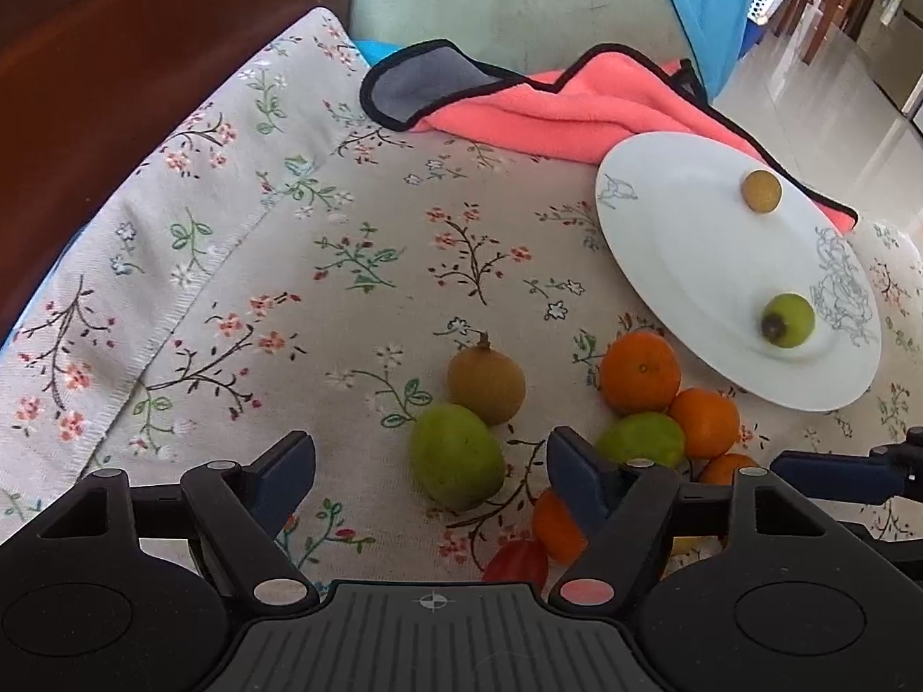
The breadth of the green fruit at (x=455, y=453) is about 2.8 centimetres.
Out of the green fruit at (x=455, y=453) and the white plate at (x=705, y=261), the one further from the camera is the white plate.
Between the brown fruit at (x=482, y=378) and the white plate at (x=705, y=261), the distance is 16.1 centimetres.
